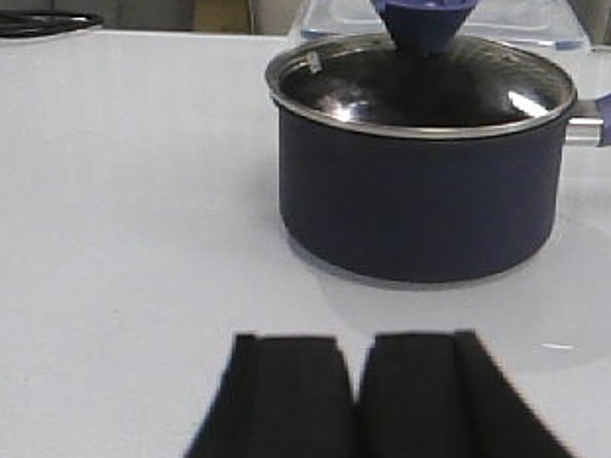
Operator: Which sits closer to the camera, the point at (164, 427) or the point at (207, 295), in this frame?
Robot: In the depth comparison of the point at (164, 427) and the point at (207, 295), the closer one is the point at (164, 427).
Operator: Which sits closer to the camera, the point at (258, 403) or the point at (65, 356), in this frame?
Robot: In the depth comparison of the point at (258, 403) and the point at (65, 356), the closer one is the point at (258, 403).
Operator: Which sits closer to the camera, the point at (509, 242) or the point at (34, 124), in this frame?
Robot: In the depth comparison of the point at (509, 242) and the point at (34, 124), the closer one is the point at (509, 242).
